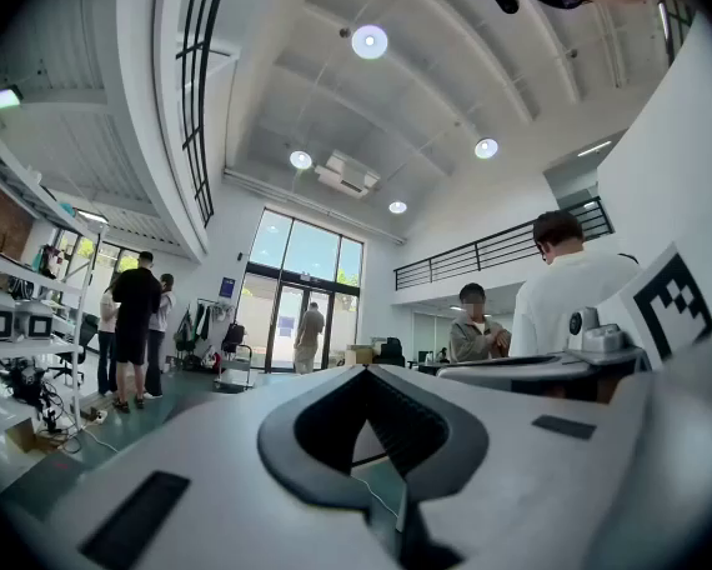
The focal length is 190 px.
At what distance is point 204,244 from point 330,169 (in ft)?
11.65

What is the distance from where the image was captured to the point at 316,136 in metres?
4.09

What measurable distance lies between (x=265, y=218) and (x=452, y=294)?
5.74m

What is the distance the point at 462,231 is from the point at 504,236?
1206 millimetres

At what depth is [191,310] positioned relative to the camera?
131.83 inches

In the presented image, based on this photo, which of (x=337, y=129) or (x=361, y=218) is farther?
(x=361, y=218)

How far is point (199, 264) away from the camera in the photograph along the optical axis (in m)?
3.73

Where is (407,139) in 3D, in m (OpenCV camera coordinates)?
(1.331, -3.814, 4.039)

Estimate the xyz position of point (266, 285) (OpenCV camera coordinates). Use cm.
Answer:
(-239.4, 3.3, 482.9)

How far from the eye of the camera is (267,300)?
4788 mm

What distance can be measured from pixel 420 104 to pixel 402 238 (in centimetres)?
447.0

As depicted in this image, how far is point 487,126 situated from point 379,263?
539.9 centimetres

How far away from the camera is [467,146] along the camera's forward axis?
403.6 cm

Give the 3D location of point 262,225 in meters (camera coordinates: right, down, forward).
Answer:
(-2.691, -1.681, 4.995)

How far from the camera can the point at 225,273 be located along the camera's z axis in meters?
4.07

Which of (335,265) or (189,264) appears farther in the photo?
(335,265)

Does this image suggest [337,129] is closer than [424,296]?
Yes

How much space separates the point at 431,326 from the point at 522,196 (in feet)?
19.31

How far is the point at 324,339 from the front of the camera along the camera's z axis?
5.50 m

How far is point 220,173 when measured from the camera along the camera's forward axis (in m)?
3.76

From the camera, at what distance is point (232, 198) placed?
4354 millimetres
